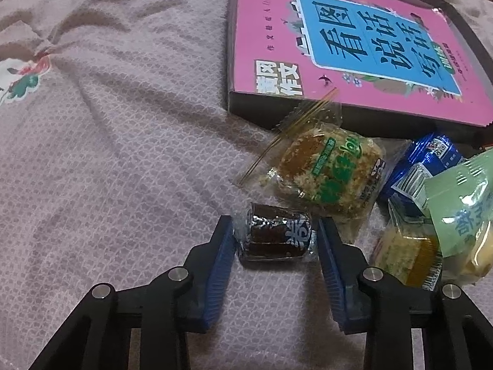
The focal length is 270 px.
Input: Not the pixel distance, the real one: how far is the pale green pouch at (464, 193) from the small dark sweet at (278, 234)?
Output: Approx. 0.093 m
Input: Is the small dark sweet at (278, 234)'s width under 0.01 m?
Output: Nope
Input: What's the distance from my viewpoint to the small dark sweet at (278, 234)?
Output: Approx. 0.106 m
